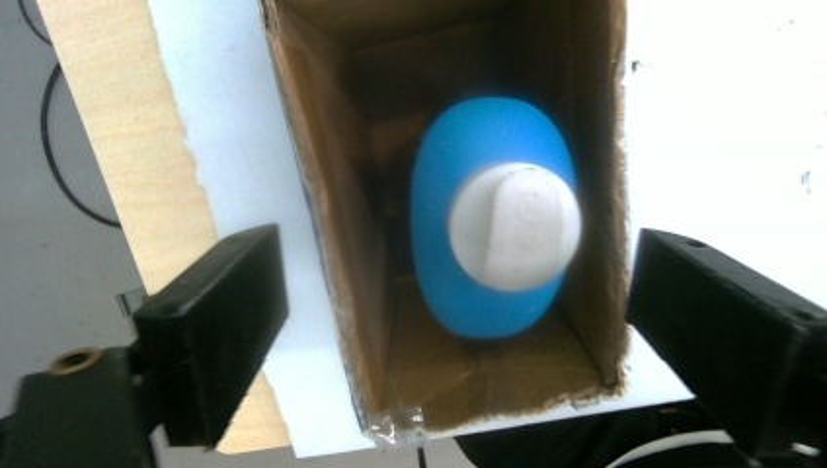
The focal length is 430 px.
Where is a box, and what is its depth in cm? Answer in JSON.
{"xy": [383, 59], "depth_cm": 26.7}
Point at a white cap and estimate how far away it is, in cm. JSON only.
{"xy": [515, 211], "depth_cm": 9.8}
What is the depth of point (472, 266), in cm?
10.4
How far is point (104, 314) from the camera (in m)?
1.04
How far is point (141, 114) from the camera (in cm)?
30.1
